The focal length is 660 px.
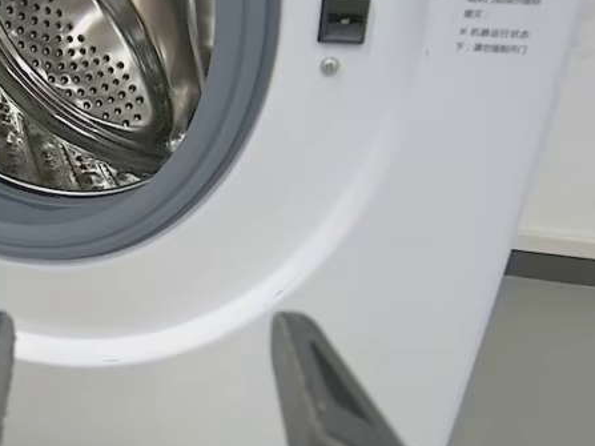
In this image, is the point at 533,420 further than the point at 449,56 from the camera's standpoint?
Yes

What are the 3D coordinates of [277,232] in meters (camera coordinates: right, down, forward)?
(-0.013, 0.005, 0.406)

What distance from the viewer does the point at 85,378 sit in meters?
0.47

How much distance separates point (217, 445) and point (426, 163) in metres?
0.26

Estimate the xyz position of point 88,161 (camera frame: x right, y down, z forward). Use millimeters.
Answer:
(-237, -73, 733)

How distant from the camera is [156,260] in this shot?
16.95 inches

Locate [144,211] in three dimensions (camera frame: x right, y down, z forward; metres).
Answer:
(-0.096, -0.009, 0.410)

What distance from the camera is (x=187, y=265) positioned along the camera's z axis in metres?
0.43

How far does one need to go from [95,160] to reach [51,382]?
338 millimetres

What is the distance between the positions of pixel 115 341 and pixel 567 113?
0.70 m

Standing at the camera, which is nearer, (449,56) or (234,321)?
(449,56)

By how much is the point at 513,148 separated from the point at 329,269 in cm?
11.1

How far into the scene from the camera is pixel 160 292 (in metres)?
0.44

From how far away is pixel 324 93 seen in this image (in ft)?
1.20

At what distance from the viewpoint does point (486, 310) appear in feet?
1.31

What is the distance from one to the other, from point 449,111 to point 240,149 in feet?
0.37

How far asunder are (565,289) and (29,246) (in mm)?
836

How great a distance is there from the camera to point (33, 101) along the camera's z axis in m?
0.74

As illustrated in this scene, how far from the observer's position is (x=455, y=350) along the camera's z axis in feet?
1.35

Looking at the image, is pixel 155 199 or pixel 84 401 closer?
pixel 155 199

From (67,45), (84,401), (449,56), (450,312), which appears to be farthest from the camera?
(67,45)

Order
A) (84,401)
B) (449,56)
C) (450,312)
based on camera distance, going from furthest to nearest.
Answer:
(84,401), (450,312), (449,56)

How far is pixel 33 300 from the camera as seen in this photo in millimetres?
459
